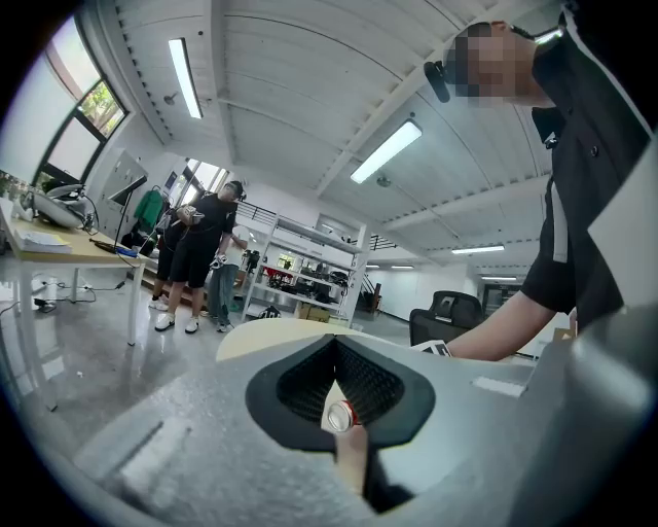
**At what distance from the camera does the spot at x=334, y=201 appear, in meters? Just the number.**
3.414

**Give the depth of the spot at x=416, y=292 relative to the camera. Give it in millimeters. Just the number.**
4890

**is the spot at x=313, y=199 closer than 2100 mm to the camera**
no

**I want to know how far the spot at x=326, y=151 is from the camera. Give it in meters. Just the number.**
2.114

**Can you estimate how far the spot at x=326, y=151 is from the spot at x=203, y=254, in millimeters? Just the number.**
2180

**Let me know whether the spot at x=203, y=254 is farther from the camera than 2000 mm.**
no

